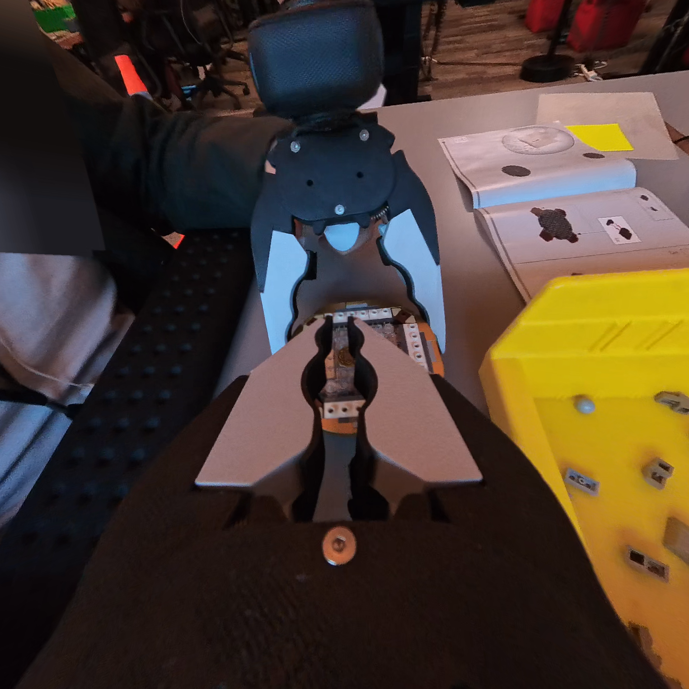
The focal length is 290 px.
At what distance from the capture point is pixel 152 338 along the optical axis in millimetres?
249

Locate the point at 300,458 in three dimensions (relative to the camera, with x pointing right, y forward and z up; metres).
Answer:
(-0.011, 0.069, -0.027)

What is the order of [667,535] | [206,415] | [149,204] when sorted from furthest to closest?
1. [149,204]
2. [667,535]
3. [206,415]

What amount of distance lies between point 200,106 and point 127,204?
356.2 centimetres

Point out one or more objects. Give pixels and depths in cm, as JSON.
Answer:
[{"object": "black perforated mat", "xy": [130, 391], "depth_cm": 22.0}, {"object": "model", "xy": [413, 339], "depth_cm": 19.1}, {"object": "open instruction booklet", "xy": [559, 209], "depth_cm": 30.9}]

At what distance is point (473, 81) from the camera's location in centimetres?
250.3

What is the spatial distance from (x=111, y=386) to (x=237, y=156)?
22.9 cm

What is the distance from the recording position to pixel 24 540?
169 millimetres

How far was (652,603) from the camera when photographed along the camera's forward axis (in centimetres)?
13.9

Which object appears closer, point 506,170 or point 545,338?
point 545,338

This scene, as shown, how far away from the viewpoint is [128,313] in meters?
0.310

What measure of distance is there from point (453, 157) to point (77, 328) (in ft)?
1.582

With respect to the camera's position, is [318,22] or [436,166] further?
[436,166]

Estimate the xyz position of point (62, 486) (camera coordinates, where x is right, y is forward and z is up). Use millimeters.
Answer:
(-181, 185, -91)

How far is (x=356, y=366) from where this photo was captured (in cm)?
10.5

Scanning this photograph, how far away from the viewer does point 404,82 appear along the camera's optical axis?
1.358 metres

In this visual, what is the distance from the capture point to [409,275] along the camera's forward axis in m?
0.191

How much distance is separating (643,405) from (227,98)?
12.902 ft
